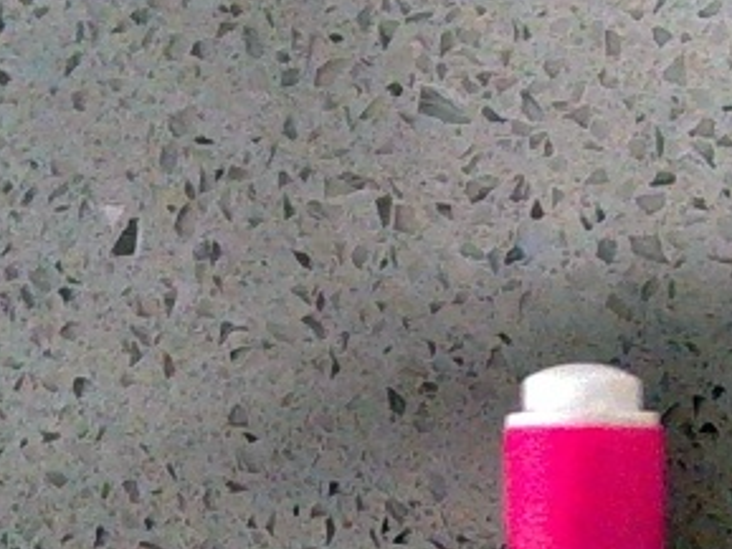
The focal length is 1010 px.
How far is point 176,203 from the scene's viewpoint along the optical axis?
116 millimetres

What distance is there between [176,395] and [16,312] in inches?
0.86

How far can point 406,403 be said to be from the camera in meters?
0.106

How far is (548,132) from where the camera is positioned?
0.349 feet

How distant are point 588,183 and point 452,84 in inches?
0.72

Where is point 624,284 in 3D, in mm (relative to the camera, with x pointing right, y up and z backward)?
(27, -1, -102)

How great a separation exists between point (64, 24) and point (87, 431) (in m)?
0.047

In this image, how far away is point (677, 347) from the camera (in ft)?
0.327

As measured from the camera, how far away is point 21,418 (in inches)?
4.62

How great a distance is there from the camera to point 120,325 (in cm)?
11.6

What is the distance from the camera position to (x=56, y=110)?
0.399 feet

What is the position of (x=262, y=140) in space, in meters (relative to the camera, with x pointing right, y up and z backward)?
(-0.011, 0.015, -0.114)

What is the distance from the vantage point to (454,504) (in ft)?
0.337

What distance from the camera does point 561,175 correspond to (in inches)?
4.14

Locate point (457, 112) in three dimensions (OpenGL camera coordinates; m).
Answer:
(0.010, 0.017, -0.109)
